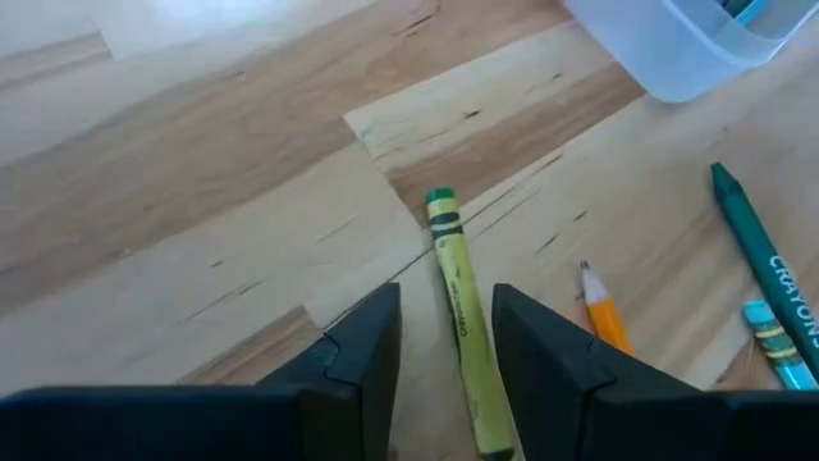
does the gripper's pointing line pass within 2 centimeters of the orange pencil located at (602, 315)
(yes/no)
no
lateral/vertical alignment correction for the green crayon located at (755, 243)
9.8 centimeters to the right, then 0.9 centimeters up
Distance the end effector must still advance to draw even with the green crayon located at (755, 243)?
roughly 2.4 centimeters
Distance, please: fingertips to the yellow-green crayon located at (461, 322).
roughly 1.0 centimeters
